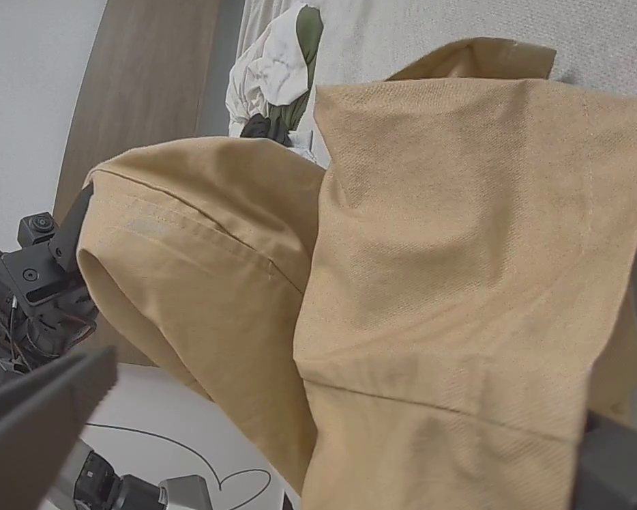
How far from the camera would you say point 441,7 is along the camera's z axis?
0.191 metres

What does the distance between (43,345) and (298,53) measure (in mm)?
444

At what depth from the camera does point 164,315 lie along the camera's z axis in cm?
15.1

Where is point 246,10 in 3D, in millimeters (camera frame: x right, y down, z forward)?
(-205, -734, 892)

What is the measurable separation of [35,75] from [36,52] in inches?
3.48

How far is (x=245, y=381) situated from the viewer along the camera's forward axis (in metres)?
0.168

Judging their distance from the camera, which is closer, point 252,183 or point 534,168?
point 534,168

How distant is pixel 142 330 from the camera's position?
6.58 inches

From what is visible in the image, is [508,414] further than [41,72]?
No

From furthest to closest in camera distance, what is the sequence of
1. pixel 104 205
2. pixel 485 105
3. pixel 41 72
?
pixel 41 72, pixel 104 205, pixel 485 105

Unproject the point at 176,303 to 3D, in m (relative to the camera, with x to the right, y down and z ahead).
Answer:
(-0.063, 0.023, 0.153)

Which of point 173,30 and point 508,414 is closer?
point 508,414

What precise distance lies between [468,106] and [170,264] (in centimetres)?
14.0

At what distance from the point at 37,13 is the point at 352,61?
127.2cm

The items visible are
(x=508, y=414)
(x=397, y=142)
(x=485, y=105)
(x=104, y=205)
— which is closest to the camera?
(x=508, y=414)

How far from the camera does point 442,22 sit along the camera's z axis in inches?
7.55

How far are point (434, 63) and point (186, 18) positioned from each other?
1.147 m

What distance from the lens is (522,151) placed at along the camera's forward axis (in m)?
0.116

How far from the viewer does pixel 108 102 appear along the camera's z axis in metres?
0.864

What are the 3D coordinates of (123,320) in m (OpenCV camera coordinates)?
(-0.097, 0.037, 0.166)

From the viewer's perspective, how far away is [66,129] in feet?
2.820

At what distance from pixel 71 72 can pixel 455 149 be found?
1.225 metres

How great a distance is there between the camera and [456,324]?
12.3 centimetres
